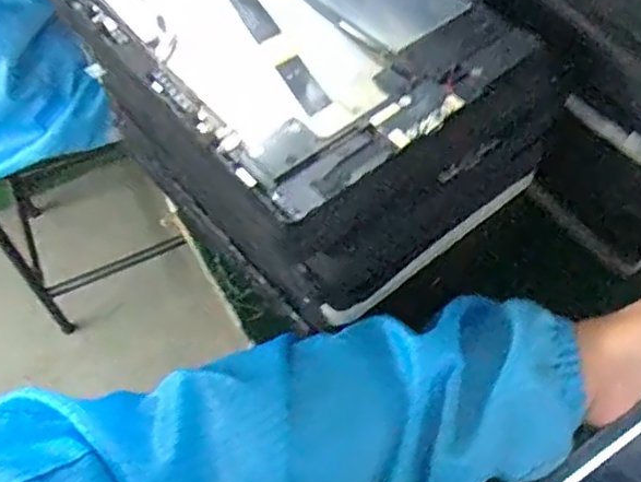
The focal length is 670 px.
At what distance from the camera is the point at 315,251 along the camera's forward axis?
282mm

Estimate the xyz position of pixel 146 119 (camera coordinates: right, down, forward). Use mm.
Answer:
(-104, -75, 428)

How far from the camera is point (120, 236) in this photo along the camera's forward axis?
5.106 ft

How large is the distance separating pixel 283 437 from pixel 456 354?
0.089 metres

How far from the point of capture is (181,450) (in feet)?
0.967

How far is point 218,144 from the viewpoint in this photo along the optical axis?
277 millimetres

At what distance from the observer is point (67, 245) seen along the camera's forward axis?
1502 mm

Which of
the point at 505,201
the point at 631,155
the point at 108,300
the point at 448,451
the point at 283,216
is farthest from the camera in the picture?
the point at 108,300

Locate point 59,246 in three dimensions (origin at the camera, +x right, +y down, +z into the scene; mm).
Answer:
(-531, 9, 1484)

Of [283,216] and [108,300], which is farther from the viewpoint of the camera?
[108,300]

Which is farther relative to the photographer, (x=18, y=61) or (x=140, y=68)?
(x=18, y=61)

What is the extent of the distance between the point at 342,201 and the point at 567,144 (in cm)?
18.6

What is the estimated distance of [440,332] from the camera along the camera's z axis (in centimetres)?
32.6

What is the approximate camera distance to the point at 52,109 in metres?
0.858

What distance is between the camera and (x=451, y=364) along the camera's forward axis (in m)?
0.312

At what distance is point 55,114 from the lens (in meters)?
0.860

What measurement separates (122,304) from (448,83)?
3.619 ft

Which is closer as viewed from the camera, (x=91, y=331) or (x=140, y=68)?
(x=140, y=68)

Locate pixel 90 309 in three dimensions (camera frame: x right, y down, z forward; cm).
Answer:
(-40.4, 12.2, 127.5)

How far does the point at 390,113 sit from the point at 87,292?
1.064 m

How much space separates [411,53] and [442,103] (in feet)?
0.114

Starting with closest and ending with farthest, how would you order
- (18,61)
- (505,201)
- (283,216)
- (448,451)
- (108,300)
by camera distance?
(283,216), (448,451), (505,201), (18,61), (108,300)
